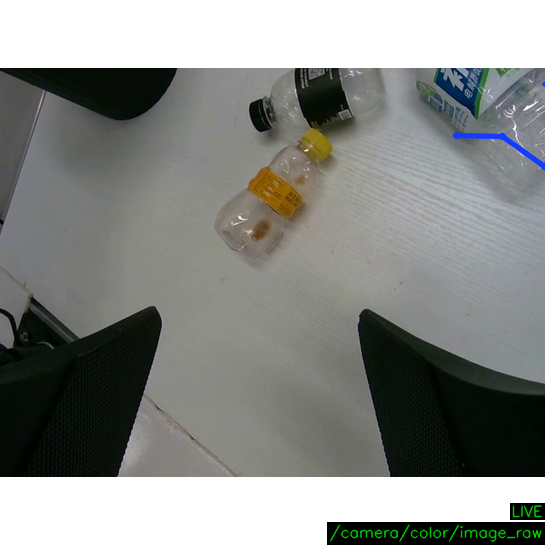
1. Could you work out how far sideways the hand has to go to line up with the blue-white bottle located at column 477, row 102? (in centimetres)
Around 16 cm right.
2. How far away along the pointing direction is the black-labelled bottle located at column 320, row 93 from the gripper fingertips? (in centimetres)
About 25 cm.
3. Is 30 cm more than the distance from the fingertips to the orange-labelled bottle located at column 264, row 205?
Yes.
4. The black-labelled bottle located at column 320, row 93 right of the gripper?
Yes.
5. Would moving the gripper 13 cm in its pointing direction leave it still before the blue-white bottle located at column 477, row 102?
Yes.
